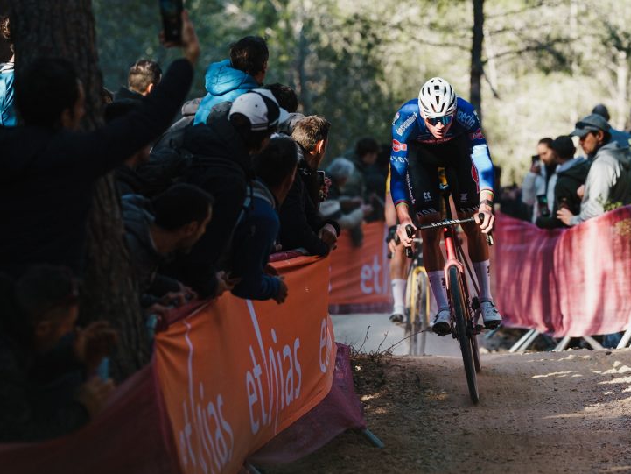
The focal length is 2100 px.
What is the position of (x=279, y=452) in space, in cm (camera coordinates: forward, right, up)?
(1305, -22, -134)

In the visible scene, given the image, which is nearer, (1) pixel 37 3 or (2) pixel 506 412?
(1) pixel 37 3

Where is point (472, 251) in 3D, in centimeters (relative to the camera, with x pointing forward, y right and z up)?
(1791, 134, -13)

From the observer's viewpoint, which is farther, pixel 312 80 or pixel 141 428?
pixel 312 80

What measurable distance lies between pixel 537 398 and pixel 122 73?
51739 mm

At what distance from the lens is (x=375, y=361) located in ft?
61.1

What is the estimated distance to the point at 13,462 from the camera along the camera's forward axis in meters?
6.57

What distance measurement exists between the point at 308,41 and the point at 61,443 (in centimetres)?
6502

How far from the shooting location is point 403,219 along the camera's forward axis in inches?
662

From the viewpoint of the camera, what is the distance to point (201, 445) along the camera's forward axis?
9.42 metres

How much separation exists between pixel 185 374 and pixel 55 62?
72.8 inches

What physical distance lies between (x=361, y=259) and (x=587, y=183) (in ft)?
34.7

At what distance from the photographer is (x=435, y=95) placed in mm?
16372

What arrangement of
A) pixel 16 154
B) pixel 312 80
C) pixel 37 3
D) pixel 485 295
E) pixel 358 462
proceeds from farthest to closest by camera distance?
pixel 312 80 → pixel 485 295 → pixel 358 462 → pixel 37 3 → pixel 16 154

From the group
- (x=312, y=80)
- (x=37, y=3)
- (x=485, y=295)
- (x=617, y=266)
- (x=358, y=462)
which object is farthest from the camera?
(x=312, y=80)

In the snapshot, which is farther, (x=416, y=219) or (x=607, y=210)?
(x=607, y=210)

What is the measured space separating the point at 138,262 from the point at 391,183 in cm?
785

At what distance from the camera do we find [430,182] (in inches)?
702

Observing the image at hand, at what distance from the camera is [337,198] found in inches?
1176

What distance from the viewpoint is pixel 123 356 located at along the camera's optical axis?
28.1 feet

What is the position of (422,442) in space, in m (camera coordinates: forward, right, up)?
(14.62, 0.74, -1.43)

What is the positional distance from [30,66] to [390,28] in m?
34.2

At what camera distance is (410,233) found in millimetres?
16464
